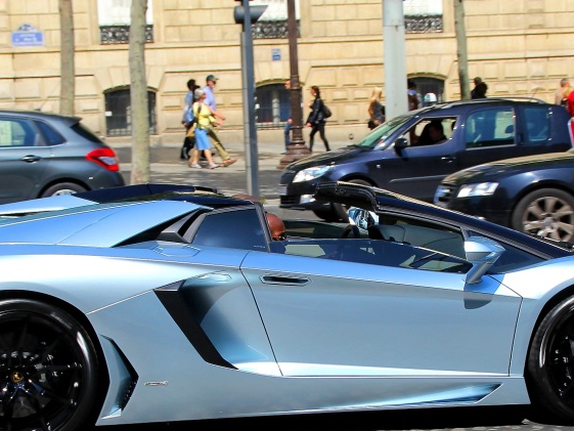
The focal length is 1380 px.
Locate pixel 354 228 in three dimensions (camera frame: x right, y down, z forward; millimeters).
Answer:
(331, 65, 6747)

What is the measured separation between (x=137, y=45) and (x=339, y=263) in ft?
57.3

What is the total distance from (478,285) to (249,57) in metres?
12.6

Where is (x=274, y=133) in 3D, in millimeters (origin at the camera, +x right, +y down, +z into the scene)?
(-315, -2130, 36186)

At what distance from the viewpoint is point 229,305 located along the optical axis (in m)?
6.15

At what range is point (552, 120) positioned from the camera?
17979 mm

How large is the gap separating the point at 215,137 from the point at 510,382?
2247 centimetres

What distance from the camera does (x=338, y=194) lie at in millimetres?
6915

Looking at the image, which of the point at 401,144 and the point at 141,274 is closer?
the point at 141,274

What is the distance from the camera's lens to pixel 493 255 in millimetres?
6482

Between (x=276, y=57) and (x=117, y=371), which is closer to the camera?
(x=117, y=371)

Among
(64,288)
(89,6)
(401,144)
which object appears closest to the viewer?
(64,288)

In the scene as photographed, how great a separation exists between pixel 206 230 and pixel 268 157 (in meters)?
26.7

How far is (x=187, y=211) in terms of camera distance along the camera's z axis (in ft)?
21.2

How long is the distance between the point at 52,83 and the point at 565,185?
76.4 feet

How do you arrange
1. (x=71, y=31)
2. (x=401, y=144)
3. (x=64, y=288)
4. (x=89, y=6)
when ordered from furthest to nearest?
(x=89, y=6), (x=71, y=31), (x=401, y=144), (x=64, y=288)

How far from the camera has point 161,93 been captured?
117 ft

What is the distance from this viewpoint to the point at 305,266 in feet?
20.5

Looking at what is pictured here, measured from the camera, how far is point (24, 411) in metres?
6.01

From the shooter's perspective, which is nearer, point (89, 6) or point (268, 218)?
point (268, 218)

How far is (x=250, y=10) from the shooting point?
1927 cm

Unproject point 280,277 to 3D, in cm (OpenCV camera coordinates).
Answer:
(-3, 28, 618)

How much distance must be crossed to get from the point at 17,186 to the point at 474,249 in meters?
11.2
